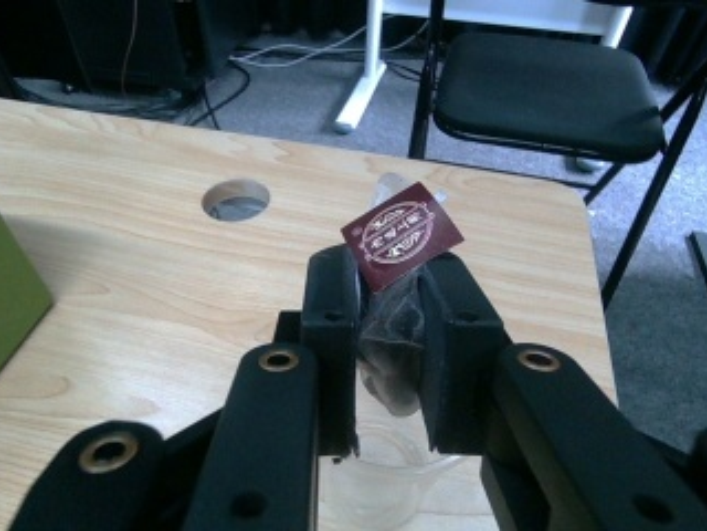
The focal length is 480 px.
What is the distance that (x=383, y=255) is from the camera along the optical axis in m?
0.097

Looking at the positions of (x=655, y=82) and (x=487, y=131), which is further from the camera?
(x=655, y=82)

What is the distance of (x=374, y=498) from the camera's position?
0.199 m

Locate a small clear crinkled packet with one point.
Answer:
(394,332)

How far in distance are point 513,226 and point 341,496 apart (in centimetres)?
21.9

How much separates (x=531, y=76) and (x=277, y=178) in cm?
68.9

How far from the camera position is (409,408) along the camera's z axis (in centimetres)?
9.7

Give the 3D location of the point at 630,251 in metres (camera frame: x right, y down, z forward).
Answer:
(0.493, -0.026, 0.873)

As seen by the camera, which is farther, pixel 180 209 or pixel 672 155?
pixel 672 155

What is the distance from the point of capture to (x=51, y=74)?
1369 mm

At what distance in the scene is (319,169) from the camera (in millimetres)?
378

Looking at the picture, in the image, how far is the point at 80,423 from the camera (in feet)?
0.749

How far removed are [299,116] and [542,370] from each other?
5.360 feet

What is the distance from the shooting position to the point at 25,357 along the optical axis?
0.826ft

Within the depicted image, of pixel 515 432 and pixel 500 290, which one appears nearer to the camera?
pixel 515 432

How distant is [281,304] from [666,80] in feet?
6.799

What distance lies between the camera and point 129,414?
23.2 cm

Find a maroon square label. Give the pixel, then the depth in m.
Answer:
[403, 235], 0.097 m

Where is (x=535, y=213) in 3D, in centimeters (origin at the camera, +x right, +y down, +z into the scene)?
(13.1, -3.7, 35.0)
